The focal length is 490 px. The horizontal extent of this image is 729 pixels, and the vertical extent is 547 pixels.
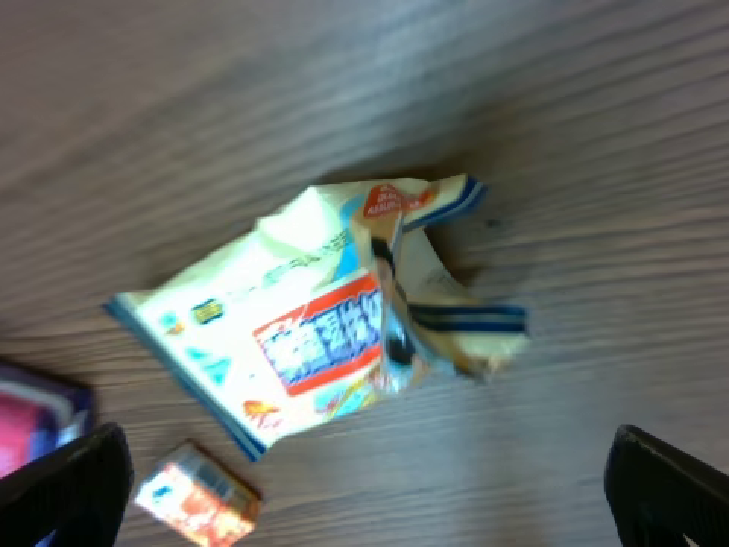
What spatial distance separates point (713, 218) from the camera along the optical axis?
23.3 cm

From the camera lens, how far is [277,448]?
33.8 centimetres

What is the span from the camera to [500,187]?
24.5cm

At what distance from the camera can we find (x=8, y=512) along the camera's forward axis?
64mm

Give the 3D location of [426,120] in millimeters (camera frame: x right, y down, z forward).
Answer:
(30, -74, 238)

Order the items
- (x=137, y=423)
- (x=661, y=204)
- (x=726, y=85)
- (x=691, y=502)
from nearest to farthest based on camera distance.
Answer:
(x=691, y=502) < (x=726, y=85) < (x=661, y=204) < (x=137, y=423)

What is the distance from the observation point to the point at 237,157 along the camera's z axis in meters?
0.261

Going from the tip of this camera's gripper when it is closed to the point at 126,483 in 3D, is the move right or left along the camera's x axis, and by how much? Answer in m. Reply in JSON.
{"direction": "left", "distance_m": 0.047}

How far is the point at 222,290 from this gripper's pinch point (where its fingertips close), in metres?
0.177

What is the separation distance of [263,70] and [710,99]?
20.5 centimetres

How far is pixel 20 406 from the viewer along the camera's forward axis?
31.1 centimetres

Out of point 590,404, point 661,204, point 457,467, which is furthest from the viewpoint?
point 457,467

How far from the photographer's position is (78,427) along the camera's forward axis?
329 millimetres

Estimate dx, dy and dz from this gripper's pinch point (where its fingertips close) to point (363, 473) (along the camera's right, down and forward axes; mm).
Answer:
(-1, 101, 238)

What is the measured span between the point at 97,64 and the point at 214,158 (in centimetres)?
7.6

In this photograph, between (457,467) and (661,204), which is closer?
(661,204)

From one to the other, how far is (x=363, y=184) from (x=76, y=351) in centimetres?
23.9

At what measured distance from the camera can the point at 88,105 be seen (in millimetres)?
264

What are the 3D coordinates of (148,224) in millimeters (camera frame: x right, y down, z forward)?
(-126, -29, 286)

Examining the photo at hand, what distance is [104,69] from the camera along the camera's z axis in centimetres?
25.5

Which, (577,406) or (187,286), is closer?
(187,286)

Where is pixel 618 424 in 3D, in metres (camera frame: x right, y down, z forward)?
(0.149, 0.088, 0.286)

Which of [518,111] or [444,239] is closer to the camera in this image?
[518,111]

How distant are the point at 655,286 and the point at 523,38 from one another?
0.140 metres

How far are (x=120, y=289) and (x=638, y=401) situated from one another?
1.037 feet

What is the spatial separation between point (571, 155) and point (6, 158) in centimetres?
31.2

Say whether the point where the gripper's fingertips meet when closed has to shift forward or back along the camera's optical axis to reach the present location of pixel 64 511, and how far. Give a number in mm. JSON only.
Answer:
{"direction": "back", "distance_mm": 19}
